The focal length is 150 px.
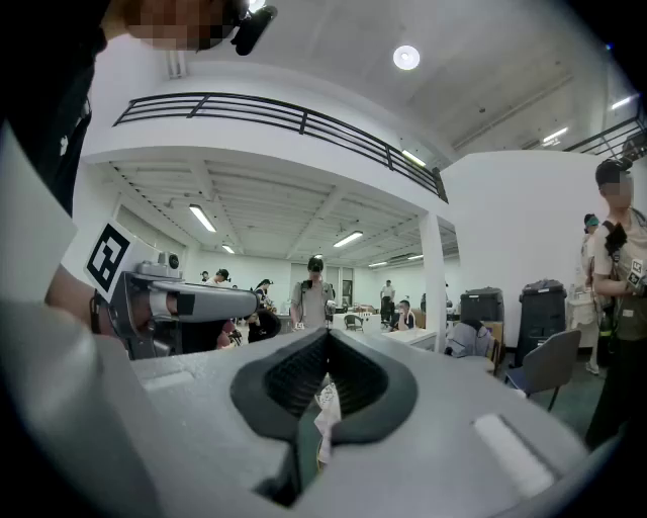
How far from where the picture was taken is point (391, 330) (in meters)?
2.396

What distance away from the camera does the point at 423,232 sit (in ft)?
7.687

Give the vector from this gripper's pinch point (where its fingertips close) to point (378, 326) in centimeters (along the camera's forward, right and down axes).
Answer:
(453.4, 165.9, 236.9)

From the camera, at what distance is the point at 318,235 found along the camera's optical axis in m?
4.208

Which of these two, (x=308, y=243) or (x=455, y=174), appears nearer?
(x=455, y=174)

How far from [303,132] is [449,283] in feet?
19.848

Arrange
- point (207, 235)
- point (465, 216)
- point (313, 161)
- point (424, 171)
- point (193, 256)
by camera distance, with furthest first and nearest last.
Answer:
1. point (193, 256)
2. point (207, 235)
3. point (424, 171)
4. point (465, 216)
5. point (313, 161)

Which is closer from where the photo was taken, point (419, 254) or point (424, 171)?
point (424, 171)

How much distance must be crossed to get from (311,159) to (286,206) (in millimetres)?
1411

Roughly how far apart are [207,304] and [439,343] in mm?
2712

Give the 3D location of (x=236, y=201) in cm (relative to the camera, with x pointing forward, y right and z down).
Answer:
(251.8, -175.0, -97.6)

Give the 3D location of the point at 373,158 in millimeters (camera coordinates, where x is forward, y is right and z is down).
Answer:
(2177, 722, -1547)

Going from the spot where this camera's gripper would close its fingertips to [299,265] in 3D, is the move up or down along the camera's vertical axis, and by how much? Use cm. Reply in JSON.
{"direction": "down", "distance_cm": 43.9}

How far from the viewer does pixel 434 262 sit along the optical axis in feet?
6.871

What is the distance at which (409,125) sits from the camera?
10.286 ft

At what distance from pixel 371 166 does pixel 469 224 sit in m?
2.230

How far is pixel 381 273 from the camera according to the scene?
20.610 feet

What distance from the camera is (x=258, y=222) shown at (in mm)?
3375

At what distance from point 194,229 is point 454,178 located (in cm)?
690.7

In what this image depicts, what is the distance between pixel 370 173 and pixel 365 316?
420.7 centimetres

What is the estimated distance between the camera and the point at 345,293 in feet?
20.673

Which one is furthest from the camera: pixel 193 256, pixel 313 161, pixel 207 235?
pixel 193 256

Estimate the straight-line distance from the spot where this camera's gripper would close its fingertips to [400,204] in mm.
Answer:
2487

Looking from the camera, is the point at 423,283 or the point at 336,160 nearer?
the point at 336,160

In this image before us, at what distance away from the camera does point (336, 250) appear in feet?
18.160

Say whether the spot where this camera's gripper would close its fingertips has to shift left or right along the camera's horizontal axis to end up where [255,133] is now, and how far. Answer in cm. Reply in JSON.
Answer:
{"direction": "left", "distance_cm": 81.2}

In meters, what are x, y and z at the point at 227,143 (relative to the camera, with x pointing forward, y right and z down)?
(1.194, -1.046, -1.145)
